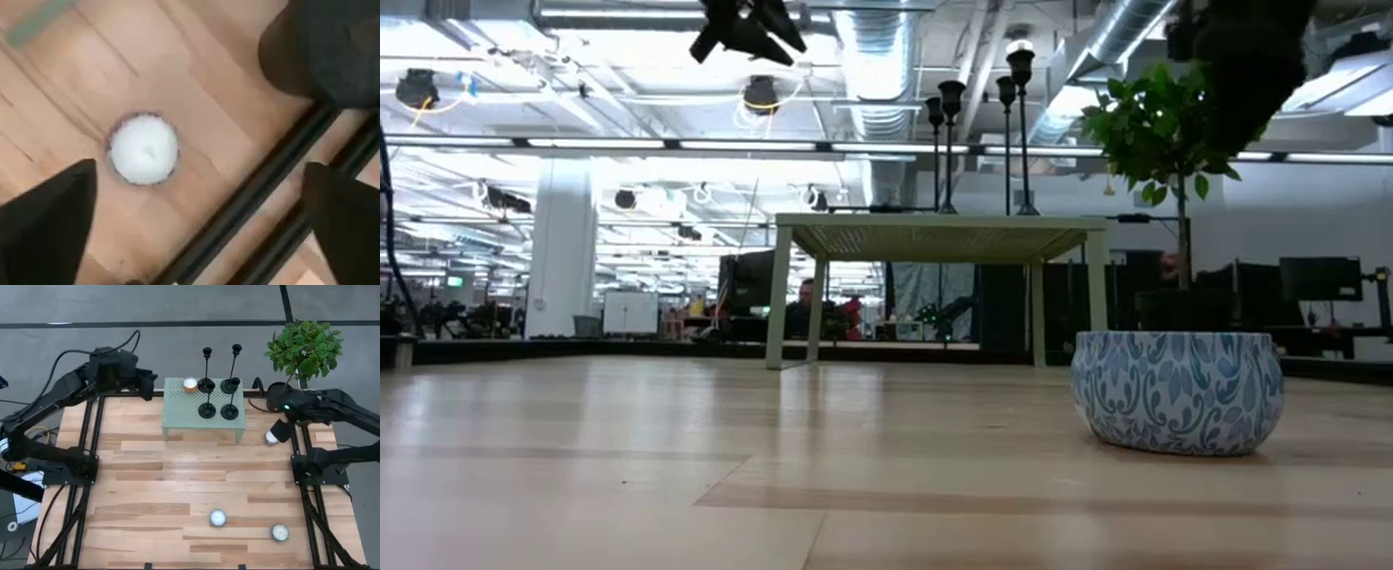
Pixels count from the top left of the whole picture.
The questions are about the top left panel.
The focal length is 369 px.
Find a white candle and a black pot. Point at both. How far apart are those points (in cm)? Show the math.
White candle: pixel (143, 148), depth ~ 29.9 cm
Black pot: pixel (360, 27), depth ~ 25.0 cm
Difference across the image ~ 17.5 cm
Depth difference = 29.9 - 25.0 = 4.9 cm
Total distance = sqrt(difference across the image**2 + depth difference**2) = sqrt(17.5**2 + 4.9**2) = 18.2 cm
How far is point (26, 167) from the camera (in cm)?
30.4
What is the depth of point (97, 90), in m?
0.322
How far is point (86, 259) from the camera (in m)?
0.311
